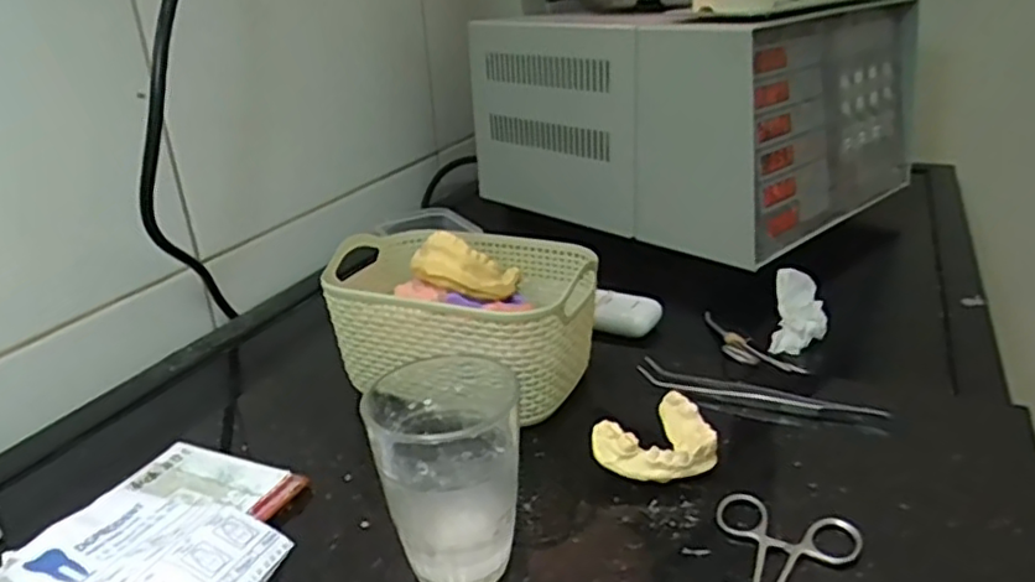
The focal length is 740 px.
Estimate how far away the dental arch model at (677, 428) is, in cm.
40.2
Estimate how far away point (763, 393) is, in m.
0.455
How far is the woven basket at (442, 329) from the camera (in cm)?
49.4
